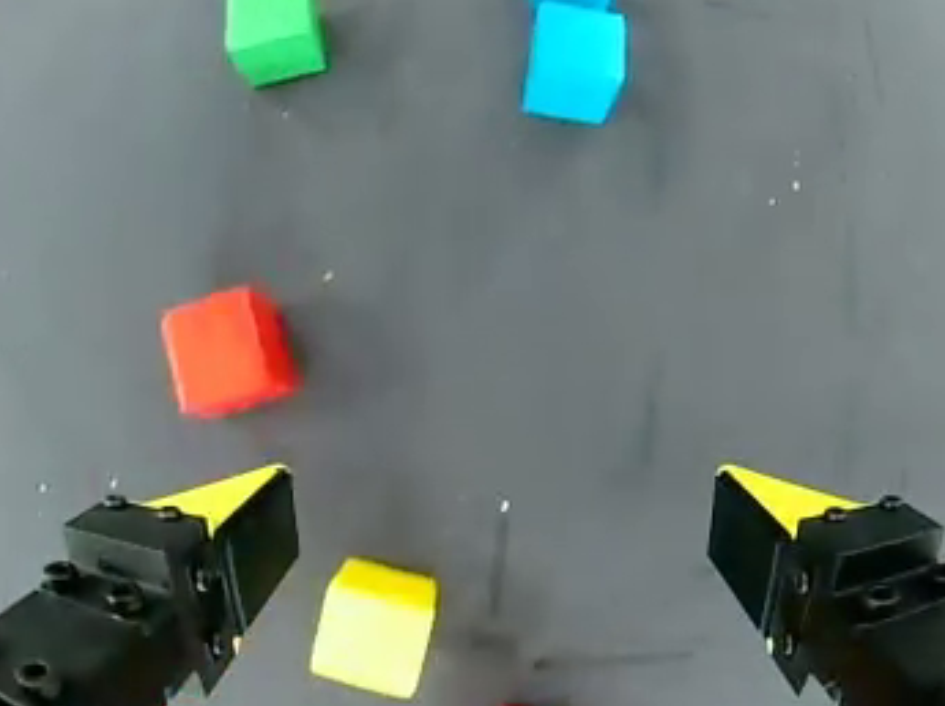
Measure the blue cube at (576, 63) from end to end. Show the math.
True size ≈ 3.2 cm
Edges: (529, 57), (627, 71)
Apparent size = √((627 − 529)² + (71 − 57)²) = 99 px
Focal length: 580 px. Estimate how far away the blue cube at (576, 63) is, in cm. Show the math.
Depth = focal length × true size / apparent size = 580 × 3.2 / 99 = 18.7 cm
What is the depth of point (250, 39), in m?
0.169
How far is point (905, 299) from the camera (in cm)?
20.5
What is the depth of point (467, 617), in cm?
16.3
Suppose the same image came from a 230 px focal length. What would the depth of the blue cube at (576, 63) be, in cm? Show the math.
Depth = focal length × true size / apparent size = 230 × 3.2 / 99 = 7.4 cm
